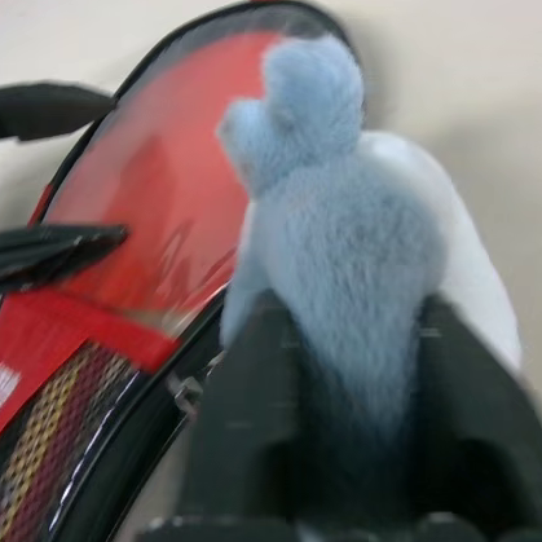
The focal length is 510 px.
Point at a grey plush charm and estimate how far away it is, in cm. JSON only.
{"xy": [342, 238], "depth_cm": 7.3}
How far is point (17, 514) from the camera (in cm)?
14.6
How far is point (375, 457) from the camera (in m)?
0.070
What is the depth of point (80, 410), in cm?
15.1
